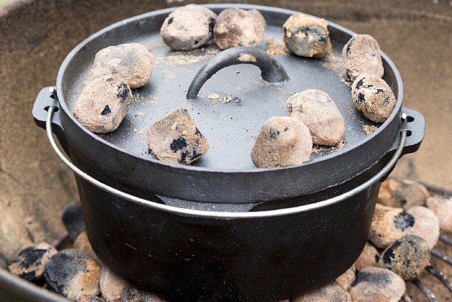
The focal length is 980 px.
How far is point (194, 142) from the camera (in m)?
0.775
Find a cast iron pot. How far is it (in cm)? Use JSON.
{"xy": [223, 189], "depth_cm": 75.8}
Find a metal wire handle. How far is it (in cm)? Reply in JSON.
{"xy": [225, 214], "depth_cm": 74.5}
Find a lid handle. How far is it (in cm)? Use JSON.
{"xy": [239, 58], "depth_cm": 82.6}
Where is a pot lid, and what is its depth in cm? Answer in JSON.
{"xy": [222, 110], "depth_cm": 83.8}
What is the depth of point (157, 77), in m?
0.894
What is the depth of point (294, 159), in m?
0.768
